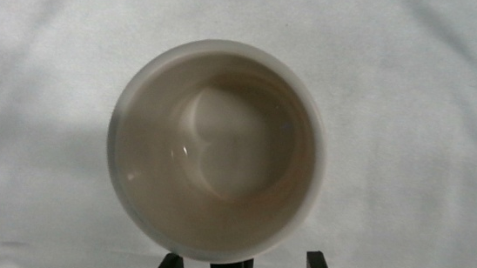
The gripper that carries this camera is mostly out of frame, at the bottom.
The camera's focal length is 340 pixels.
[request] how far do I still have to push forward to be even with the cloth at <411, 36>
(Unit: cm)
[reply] about 6.4 centimeters
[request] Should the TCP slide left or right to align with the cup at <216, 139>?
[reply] left
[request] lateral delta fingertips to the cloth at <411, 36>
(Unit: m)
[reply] right: 0.103 meters
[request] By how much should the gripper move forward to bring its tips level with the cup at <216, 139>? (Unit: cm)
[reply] about 4.7 centimeters
